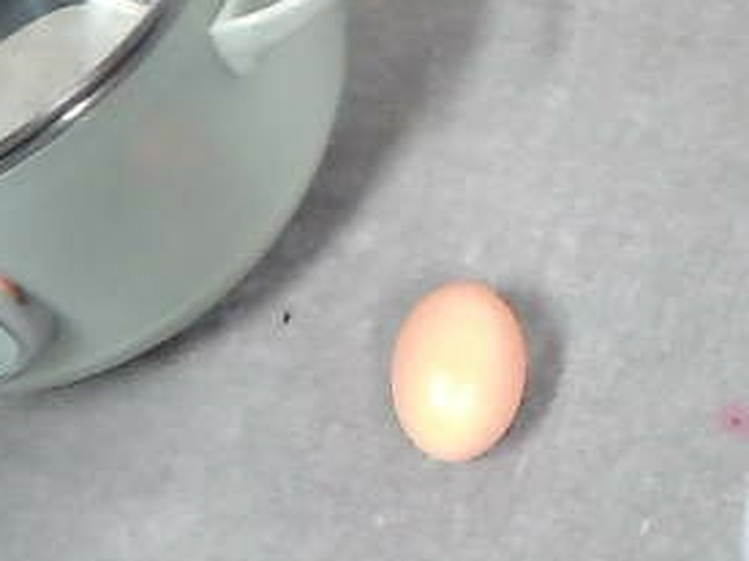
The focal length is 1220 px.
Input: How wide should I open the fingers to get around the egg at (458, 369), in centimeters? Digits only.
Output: 4.2
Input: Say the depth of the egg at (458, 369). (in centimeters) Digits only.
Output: 37.8
